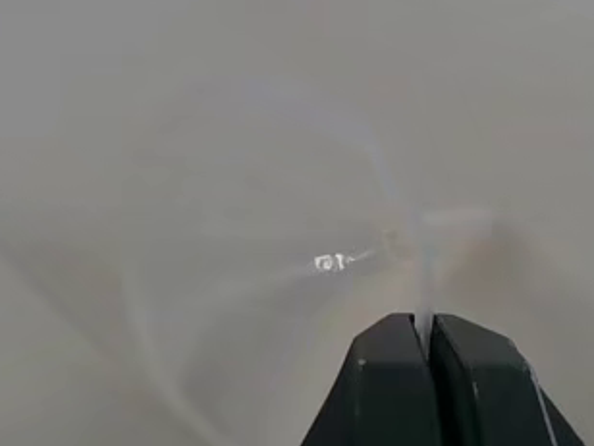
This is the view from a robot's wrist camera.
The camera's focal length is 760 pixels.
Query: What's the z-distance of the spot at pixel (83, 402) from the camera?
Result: The spot at pixel (83, 402) has a depth from the camera of 140 millimetres.
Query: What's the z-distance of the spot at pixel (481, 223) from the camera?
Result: The spot at pixel (481, 223) has a depth from the camera of 185 millimetres.
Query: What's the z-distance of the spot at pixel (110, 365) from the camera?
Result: The spot at pixel (110, 365) has a depth from the camera of 148 millimetres.
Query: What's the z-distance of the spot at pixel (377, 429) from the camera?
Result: The spot at pixel (377, 429) has a depth from the camera of 66 millimetres.
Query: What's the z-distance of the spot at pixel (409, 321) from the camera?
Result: The spot at pixel (409, 321) has a depth from the camera of 85 millimetres.
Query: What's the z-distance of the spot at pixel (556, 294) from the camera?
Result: The spot at pixel (556, 294) has a depth from the camera of 164 millimetres.
